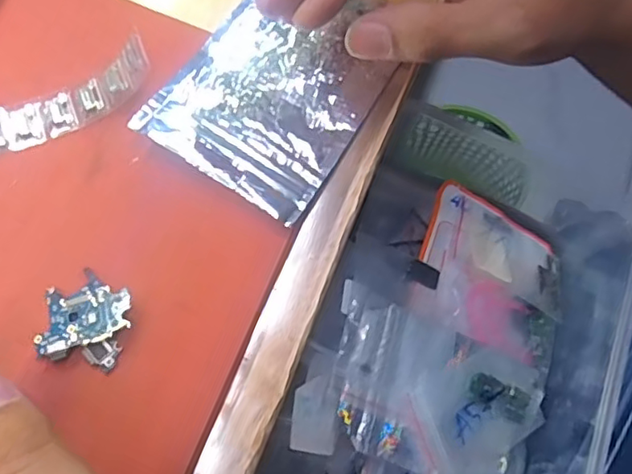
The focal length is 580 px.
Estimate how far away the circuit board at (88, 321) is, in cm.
22.7
